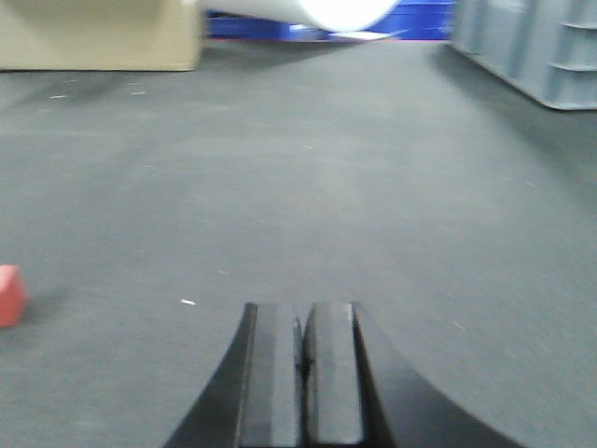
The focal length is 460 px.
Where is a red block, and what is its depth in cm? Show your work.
Position in the image: (10, 295)
Edges: (13, 265), (13, 325)
Span in pixels = 325 - 265 = 60 px
True span: about 4.7 cm
Distance = focal length * true span / span in pixels = 460 * 4.7 / 60 = 36.0 cm
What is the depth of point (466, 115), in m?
0.756
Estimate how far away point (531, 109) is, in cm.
76.6
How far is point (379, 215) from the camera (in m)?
0.495
